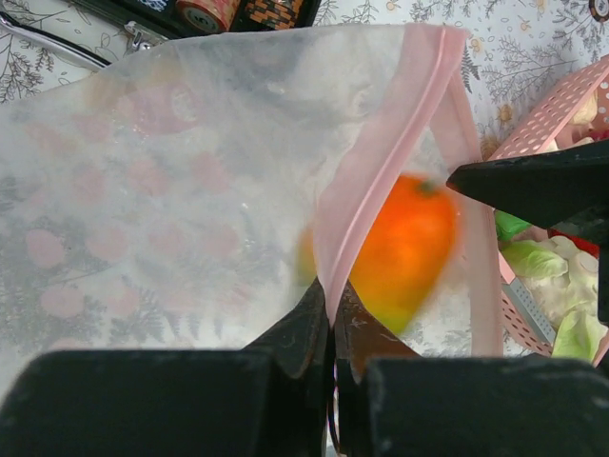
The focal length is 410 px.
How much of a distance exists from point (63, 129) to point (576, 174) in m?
0.325

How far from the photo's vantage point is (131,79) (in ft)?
1.051

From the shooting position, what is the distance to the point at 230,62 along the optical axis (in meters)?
0.320

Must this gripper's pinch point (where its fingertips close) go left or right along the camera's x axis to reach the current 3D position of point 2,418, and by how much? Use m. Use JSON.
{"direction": "left", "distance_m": 0.033}

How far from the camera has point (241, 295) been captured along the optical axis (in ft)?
1.150

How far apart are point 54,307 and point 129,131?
140 millimetres

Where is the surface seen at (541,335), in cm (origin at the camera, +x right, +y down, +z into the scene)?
(21.8, 9.8, 35.5)

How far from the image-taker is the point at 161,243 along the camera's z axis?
1.085ft

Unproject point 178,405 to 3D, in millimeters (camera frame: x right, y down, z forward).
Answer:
(-10, 14, 32)

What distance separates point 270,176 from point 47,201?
16.4cm

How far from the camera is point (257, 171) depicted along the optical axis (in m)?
0.353

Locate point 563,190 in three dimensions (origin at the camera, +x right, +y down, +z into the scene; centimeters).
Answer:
(10.2, -1.5, 15.2)

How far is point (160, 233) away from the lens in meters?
0.330

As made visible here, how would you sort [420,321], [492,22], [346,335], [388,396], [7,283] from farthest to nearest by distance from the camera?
[492,22], [420,321], [7,283], [346,335], [388,396]

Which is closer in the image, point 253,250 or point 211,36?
point 211,36

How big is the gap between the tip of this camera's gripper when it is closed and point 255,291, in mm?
215

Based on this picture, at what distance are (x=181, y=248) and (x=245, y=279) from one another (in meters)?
0.057

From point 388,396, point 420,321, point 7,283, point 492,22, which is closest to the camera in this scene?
point 388,396

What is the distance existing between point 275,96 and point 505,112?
27.4cm

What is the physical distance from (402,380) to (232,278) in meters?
0.324

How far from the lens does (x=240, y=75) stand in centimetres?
32.4

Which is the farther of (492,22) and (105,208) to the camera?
(492,22)

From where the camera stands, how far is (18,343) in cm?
30.2

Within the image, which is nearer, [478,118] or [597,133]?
[478,118]

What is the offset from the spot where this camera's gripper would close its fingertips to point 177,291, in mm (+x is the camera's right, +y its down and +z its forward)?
(-111, 30, 186)

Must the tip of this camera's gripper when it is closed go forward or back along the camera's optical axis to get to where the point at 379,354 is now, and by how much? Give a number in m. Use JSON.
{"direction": "back", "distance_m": 0.070}

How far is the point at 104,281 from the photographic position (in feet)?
1.044
